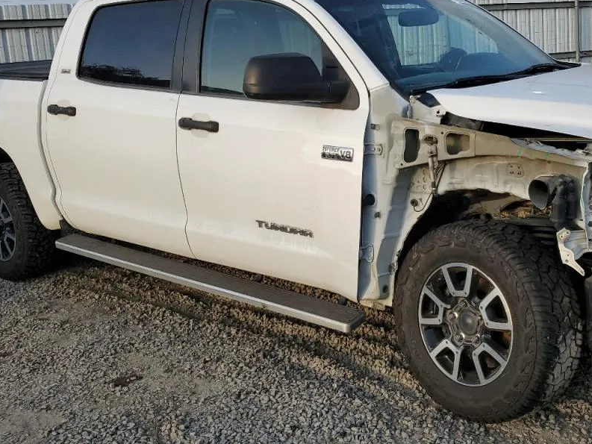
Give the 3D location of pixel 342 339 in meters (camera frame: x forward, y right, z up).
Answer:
(4.72, 0.28, -0.70)

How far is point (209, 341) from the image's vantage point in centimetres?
488

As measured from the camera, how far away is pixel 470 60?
14.2 ft

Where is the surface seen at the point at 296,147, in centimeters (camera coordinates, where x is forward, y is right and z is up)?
(397, 0, 37)

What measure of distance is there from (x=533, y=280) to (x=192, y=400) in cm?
188

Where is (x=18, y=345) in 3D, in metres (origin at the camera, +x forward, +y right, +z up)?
(5.10, -1.72, -0.77)

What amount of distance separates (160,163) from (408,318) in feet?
6.01

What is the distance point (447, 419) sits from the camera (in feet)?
12.1

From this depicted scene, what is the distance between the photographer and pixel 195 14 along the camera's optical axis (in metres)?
4.62

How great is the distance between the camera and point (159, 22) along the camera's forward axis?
16.0ft

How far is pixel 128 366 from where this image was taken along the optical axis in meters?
4.65

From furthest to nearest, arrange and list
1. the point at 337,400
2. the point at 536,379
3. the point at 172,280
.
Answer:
the point at 172,280
the point at 337,400
the point at 536,379

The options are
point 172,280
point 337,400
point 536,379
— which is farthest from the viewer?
point 172,280

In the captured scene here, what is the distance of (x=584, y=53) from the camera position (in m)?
15.6

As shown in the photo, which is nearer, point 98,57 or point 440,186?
point 440,186

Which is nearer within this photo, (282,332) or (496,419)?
(496,419)

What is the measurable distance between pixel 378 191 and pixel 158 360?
1.78 m

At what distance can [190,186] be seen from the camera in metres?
4.56

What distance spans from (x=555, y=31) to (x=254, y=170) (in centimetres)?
1295

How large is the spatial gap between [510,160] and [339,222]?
89cm

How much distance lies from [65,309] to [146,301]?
56 cm

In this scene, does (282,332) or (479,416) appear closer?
(479,416)

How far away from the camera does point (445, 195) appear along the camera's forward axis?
3738mm
